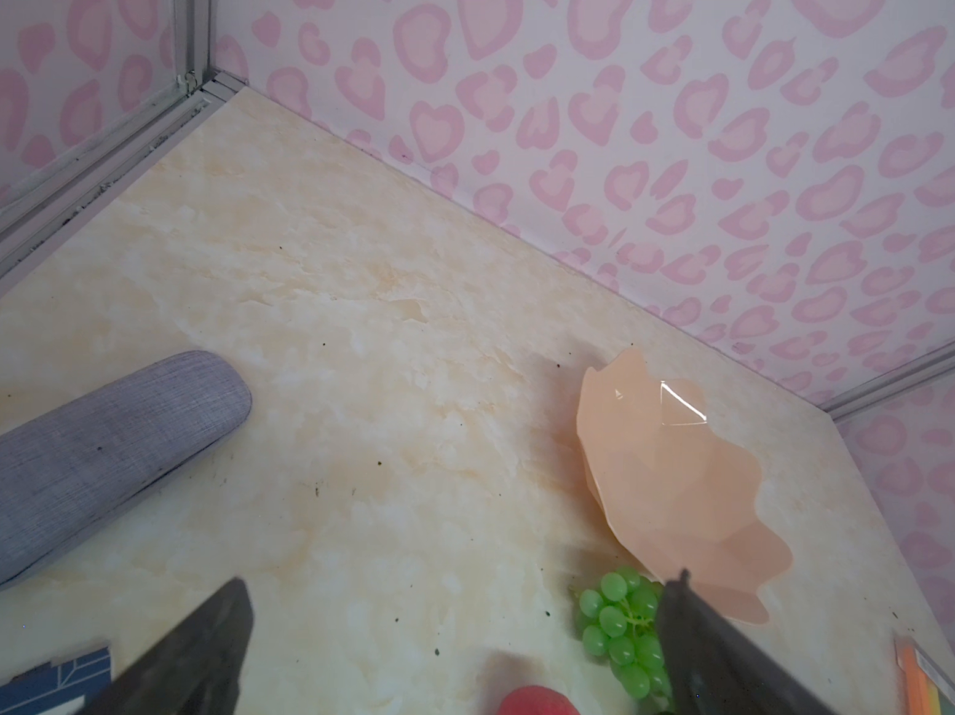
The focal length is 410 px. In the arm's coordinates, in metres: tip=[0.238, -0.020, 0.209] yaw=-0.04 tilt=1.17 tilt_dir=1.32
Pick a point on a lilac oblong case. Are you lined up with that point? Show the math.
Lilac oblong case: at (67, 471)
Spot straight below the gripper: (288, 670)
Offset right in the image ≈ -0.131 m
Offset up in the image ≈ 0.074 m
Image right, in the arm's axes = (cos(yaw), sin(yaw)) = (cos(-0.04), sin(-0.04)) = (0.999, -0.040)
Image up, in the arm's axes = (-sin(yaw), cos(yaw)) = (0.040, 0.999)
Move = offset right · image right + offset up · image up = -0.131 · (0.999, -0.040) + 0.074 · (0.040, 0.999) = (-0.128, 0.079) m
Goal = tip + move = (0.238, -0.020) + (-0.128, 0.079) = (0.110, 0.059) m
Distance to move = √((-0.128)² + 0.079²) = 0.150 m
Lined up (within 0.02 m)? 0.150 ≥ 0.02, so no
